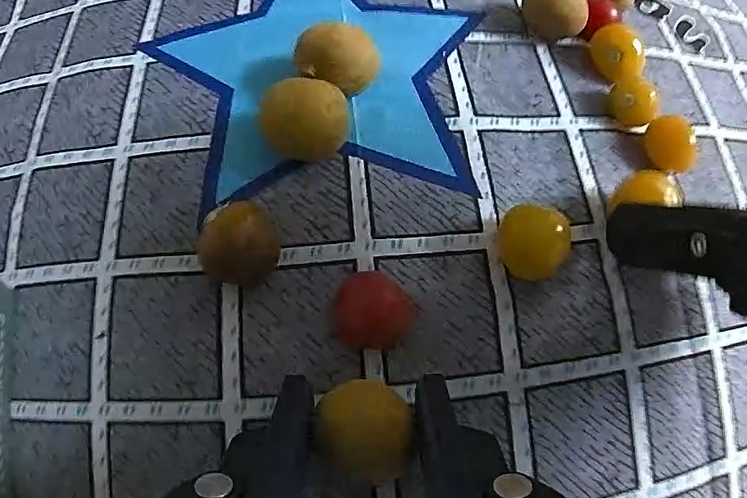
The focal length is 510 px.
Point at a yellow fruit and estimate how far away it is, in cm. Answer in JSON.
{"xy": [366, 423], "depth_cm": 10.5}
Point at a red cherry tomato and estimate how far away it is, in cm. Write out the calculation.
Location: (370, 308)
Edge pixels: (333, 310), (413, 310)
Size in the image = 413 - 333 = 80 px
True size ~ 2.0 cm
Depth = focal length * true size / size in the image = 510 * 2.0 / 80 = 12.8 cm
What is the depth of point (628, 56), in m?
0.163
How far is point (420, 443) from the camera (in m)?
0.103
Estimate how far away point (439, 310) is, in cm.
14.0
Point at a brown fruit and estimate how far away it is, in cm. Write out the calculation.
Location: (238, 237)
Edge pixels: (219, 207), (254, 284)
Size in the image = sqrt((254 - 219)**2 + (284 - 207)**2) = 85 px
True size ~ 2.2 cm
Depth = focal length * true size / size in the image = 510 * 2.2 / 85 = 13.2 cm
